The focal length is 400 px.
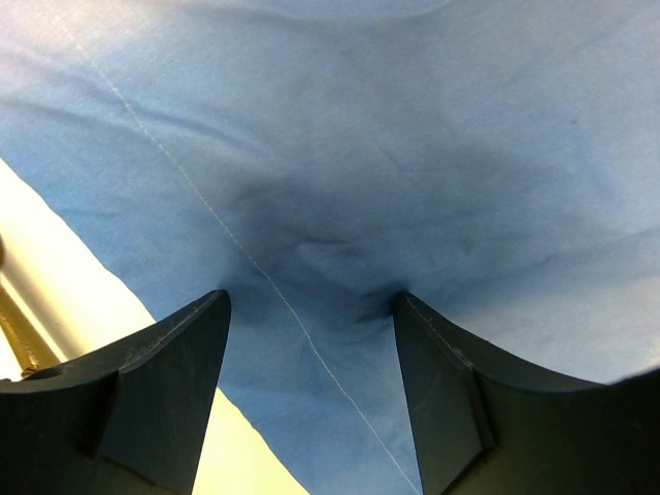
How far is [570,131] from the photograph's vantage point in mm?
111

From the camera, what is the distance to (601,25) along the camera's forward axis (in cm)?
9.9

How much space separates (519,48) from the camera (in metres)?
0.102

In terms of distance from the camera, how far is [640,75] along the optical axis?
0.338 feet

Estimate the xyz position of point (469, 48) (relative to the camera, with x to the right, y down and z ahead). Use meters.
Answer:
(0.037, -0.053, 0.103)

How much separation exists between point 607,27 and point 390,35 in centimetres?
5.3

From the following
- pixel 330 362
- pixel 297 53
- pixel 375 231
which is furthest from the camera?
pixel 330 362

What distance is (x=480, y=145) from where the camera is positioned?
11.5cm

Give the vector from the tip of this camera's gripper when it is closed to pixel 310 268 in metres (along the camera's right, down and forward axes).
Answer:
(0.000, -0.012, -0.008)

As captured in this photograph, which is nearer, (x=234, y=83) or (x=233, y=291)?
(x=234, y=83)

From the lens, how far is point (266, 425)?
0.181 metres

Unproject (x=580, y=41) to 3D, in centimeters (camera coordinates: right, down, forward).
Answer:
(6.4, -5.4, 10.0)

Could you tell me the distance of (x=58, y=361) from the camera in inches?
6.86

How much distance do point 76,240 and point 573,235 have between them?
0.169m

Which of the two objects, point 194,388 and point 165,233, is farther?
point 165,233

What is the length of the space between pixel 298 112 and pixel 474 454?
9.4cm

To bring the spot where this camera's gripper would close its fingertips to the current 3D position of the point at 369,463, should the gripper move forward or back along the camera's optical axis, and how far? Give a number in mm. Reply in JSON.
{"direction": "forward", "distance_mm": 38}

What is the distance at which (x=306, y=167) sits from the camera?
0.402ft

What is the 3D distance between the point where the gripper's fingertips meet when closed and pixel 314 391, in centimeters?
4.5

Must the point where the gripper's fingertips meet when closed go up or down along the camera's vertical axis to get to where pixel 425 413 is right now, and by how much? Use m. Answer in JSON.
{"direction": "down", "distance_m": 0.024}

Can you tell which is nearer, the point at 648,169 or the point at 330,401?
the point at 648,169

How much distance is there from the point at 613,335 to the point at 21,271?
0.724 feet

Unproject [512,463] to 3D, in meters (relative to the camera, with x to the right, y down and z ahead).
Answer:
(0.028, 0.032, 0.061)

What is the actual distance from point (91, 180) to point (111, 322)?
60 mm

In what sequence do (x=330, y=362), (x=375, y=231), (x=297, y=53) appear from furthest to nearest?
(x=330, y=362) > (x=375, y=231) > (x=297, y=53)

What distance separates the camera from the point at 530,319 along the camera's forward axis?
142 millimetres

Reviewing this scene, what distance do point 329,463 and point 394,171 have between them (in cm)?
14.3
